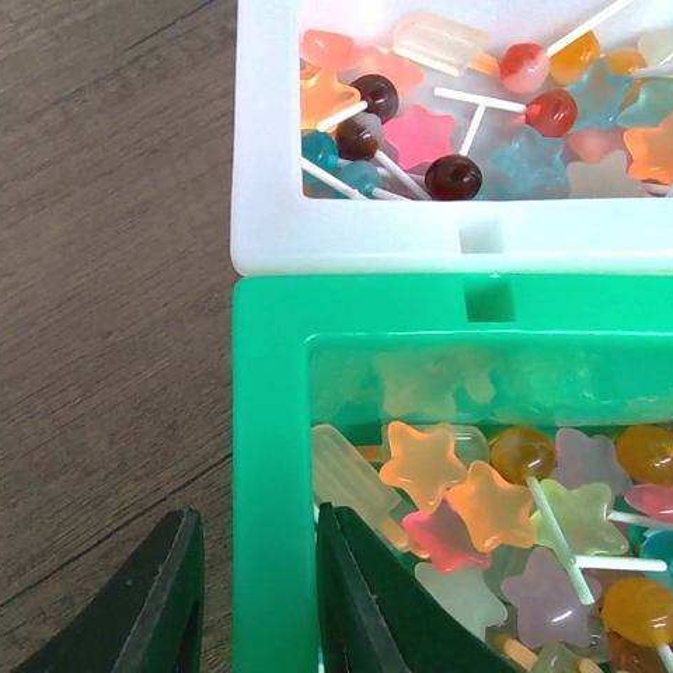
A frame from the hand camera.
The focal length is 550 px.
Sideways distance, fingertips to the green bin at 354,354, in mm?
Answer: 15 to the right
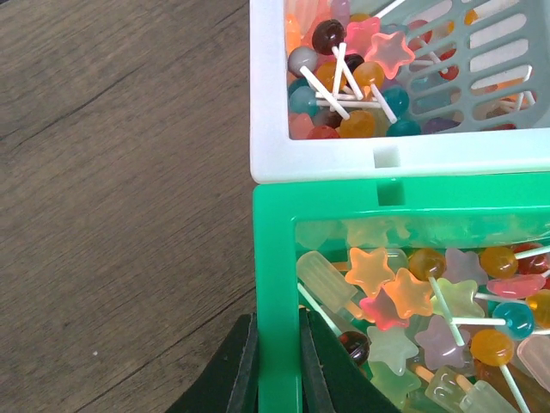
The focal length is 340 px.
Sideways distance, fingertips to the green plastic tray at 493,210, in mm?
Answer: 53 to the right
